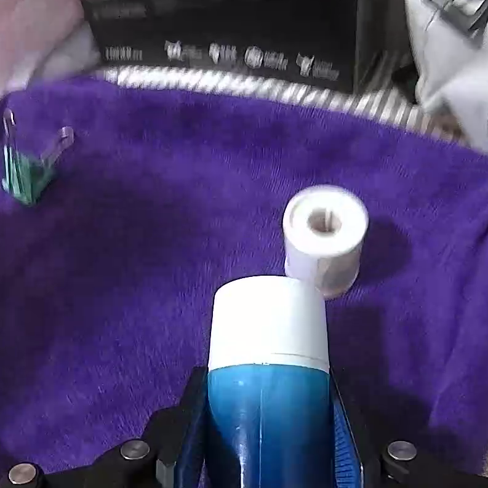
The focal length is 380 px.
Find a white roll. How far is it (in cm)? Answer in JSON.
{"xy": [324, 223], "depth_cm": 13.1}
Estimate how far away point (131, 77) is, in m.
0.24
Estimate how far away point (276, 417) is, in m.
0.09
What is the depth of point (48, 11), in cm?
19.7
